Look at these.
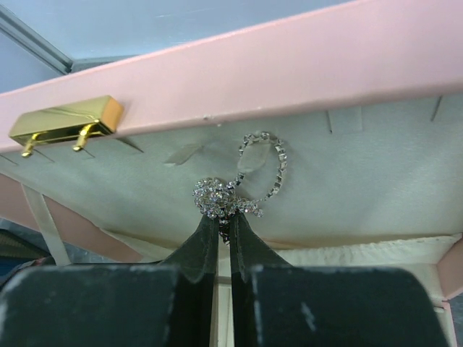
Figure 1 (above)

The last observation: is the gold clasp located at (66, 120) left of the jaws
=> yes
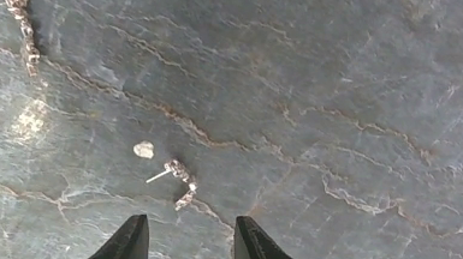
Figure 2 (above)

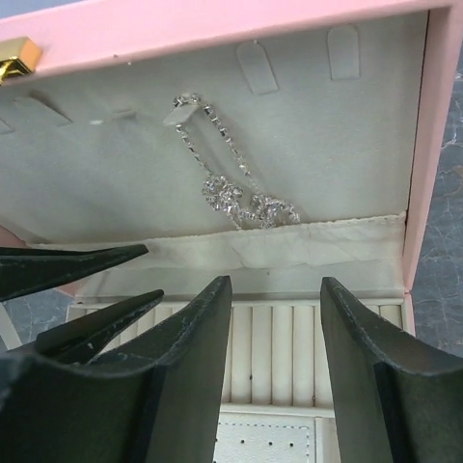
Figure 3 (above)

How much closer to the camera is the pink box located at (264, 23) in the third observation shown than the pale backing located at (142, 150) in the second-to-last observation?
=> 76 millimetres
